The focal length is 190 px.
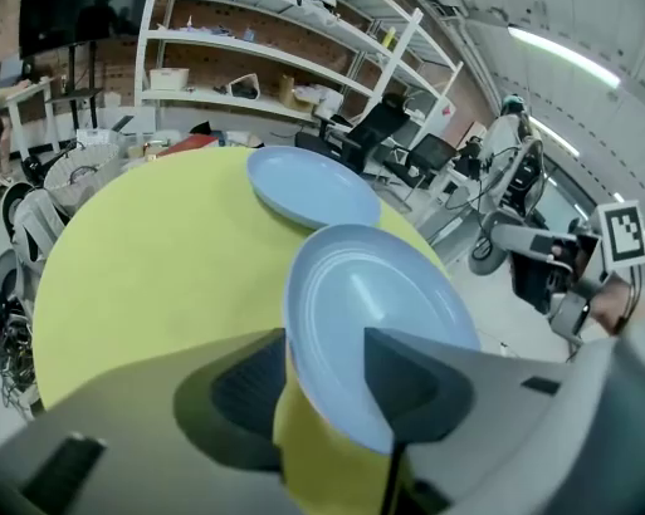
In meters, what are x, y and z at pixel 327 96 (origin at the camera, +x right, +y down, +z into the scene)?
(0.040, -1.410, 1.322)

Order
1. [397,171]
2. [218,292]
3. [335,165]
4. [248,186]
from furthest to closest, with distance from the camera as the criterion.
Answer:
[397,171]
[335,165]
[248,186]
[218,292]

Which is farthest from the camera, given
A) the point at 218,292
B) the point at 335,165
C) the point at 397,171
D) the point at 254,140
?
the point at 397,171

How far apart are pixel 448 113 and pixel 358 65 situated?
1.38 m

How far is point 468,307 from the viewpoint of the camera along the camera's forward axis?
1.51 meters

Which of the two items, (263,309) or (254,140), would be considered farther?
(254,140)

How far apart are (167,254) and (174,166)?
0.589 ft

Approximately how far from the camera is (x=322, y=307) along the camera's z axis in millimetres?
177

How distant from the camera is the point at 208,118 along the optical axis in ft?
4.79

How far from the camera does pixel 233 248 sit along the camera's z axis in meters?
0.20

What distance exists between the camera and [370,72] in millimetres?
1639

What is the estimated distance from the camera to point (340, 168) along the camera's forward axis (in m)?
0.40

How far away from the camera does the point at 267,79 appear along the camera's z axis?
1392 mm

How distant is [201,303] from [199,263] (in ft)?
0.14

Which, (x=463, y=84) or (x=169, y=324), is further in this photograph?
(x=463, y=84)

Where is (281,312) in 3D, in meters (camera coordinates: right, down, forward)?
(-0.039, 0.052, 0.176)

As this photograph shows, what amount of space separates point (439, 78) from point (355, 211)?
3.51 m

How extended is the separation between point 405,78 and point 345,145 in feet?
5.92

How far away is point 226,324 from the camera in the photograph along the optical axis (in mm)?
150

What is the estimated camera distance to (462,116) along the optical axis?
8.979ft

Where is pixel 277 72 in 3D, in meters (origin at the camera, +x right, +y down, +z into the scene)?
(-0.469, -1.845, 1.367)

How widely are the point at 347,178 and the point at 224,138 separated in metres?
1.53
